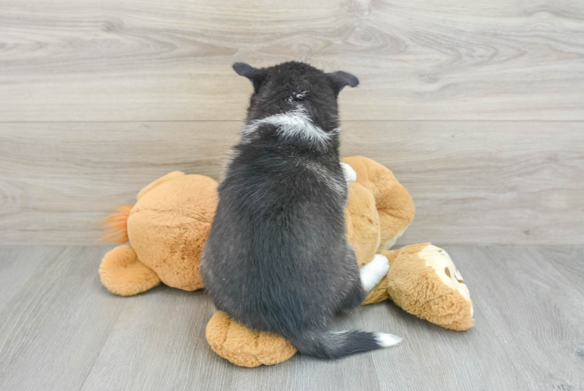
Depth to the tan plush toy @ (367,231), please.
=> 59.8 cm
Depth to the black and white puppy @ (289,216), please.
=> 50.6 cm
